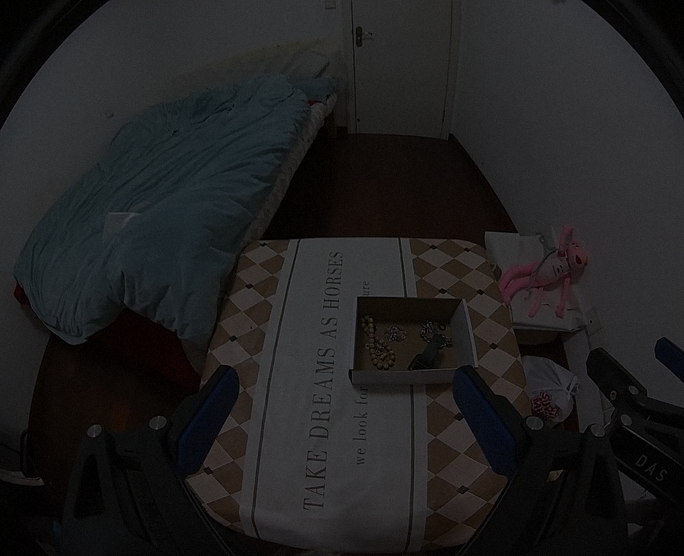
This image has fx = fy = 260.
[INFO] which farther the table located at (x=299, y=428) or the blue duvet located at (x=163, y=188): blue duvet
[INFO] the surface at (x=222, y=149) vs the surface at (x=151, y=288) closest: surface at (x=151, y=288)
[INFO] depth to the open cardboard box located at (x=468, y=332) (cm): 34.9
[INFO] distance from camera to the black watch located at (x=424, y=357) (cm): 35.1
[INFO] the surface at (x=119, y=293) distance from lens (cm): 34.7
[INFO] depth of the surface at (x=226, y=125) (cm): 91.2
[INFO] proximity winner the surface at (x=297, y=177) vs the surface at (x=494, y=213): surface at (x=494, y=213)
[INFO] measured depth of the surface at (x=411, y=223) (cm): 126.0
